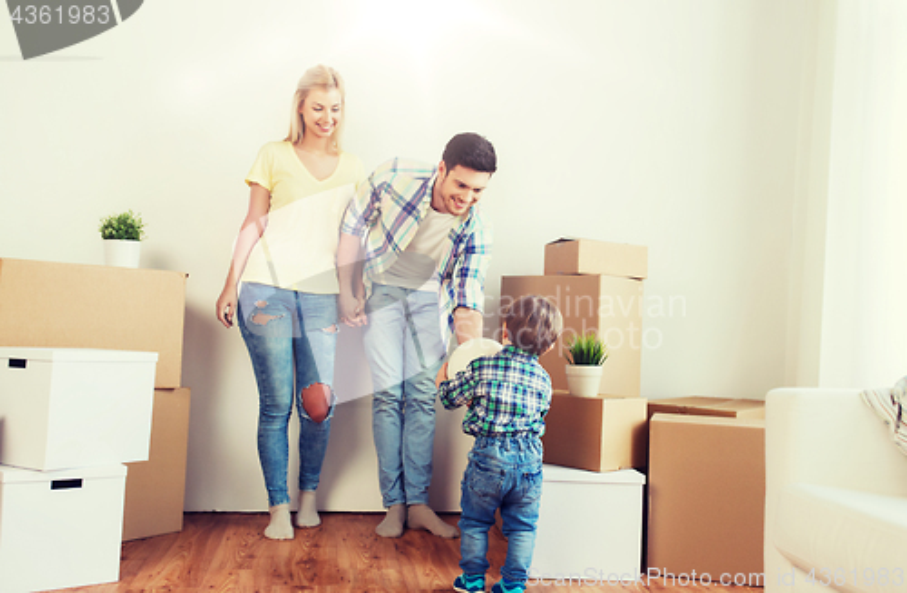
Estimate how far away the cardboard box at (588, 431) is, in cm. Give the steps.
Opposite edges: (542, 438), (648, 438)
Real size ≈ 27.1 cm
Apparent size = 648 - 542 = 106 px
Focal length ≈ 680 px
Distance = focal length * real size / apparent size = 680 * 27.1 / 106 = 173.8 cm
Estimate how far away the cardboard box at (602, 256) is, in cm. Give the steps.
Opposite edges: (544, 256), (647, 261)
Real size ≈ 30.3 cm
Apparent size = sqrt((647 - 544)^2 + (261 - 256)^2) = 103 px
Distance = focal length * real size / apparent size = 680 * 30.3 / 103 = 200.0 cm
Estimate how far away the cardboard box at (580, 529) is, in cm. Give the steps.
Opposite edges: (537, 522), (642, 522)
Real size ≈ 25.4 cm
Apparent size = 642 - 537 = 105 px
Distance = focal length * real size / apparent size = 680 * 25.4 / 105 = 164.5 cm
